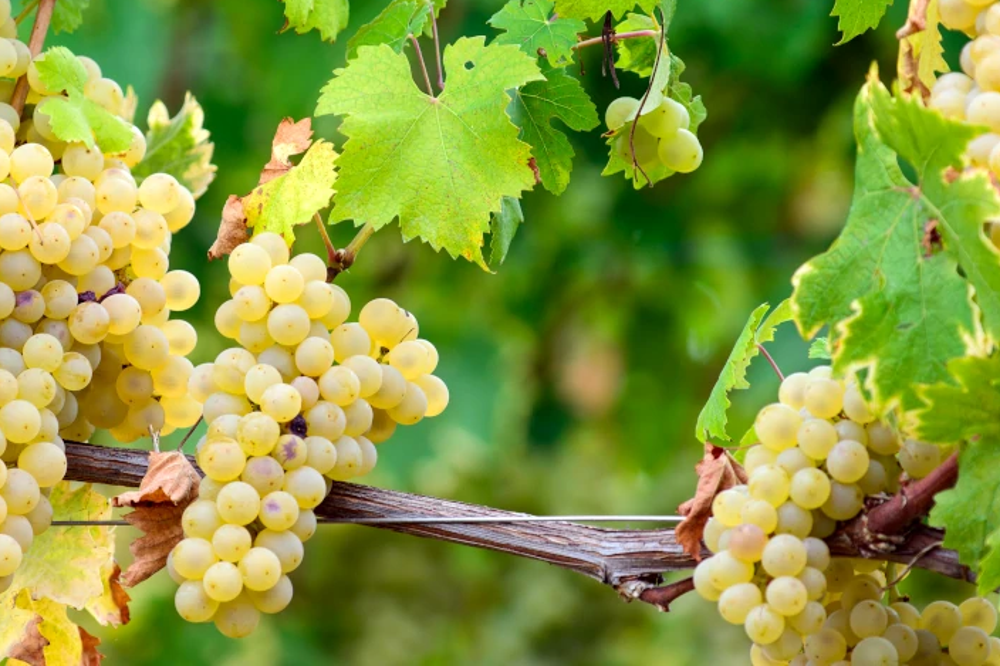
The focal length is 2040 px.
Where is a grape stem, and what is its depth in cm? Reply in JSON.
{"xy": [617, 37], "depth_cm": 75.5}
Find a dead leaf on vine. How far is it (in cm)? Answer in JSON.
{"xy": [158, 513], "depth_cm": 68.6}
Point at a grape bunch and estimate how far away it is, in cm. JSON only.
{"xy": [9, 274], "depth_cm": 69.9}
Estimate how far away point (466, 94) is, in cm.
72.2
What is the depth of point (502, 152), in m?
0.72
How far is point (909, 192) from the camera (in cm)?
59.3
